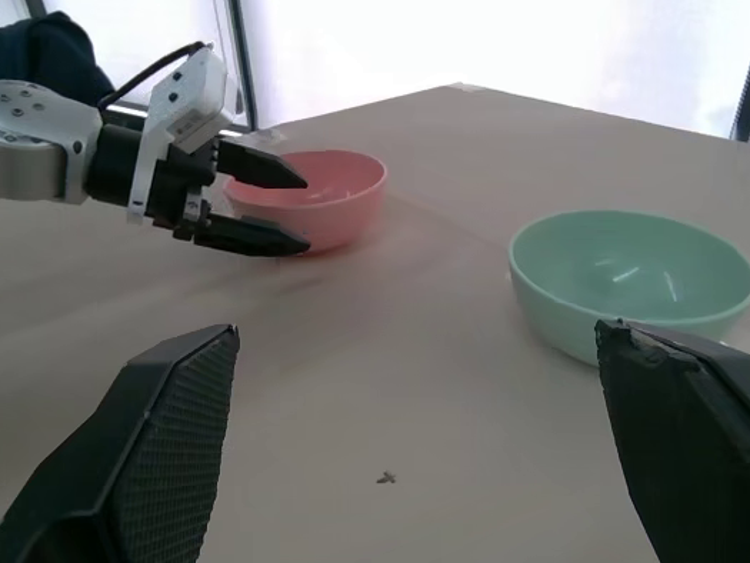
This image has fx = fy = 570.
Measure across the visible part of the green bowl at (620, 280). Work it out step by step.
Physical span ≈ 12.6 cm
Opposite edges: (518, 302), (742, 254)
Apparent span = √((742 - 518)² + (302 - 254)²) = 229 px
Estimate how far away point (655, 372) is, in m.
0.080
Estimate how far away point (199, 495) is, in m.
0.081
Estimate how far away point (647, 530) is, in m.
0.081
